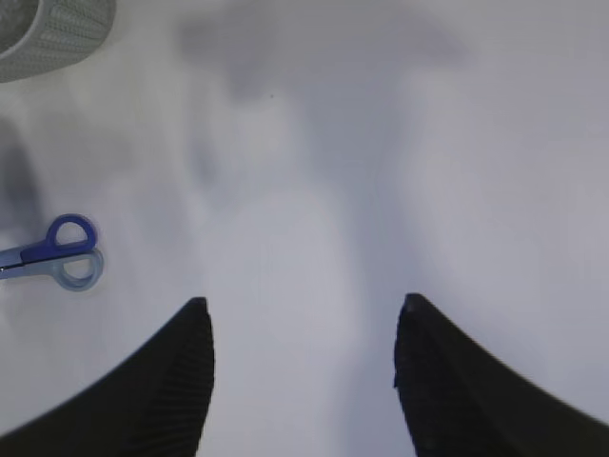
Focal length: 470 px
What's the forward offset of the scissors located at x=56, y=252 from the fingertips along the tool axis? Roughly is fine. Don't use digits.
Seven inches.
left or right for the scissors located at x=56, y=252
Left.
